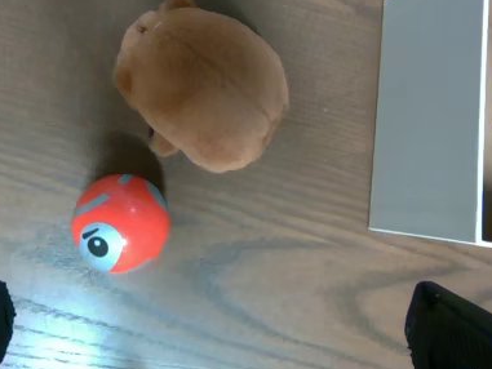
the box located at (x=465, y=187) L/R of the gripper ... right
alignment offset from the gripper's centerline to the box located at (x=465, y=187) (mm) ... right: 141, down: 42
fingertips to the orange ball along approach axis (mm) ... 119
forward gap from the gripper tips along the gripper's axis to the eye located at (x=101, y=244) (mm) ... 114
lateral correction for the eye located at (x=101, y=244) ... left
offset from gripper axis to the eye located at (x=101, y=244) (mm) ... left: 55, down: 73
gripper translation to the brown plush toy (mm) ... left: 2, up: 13, forward: 151
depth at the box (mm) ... 224
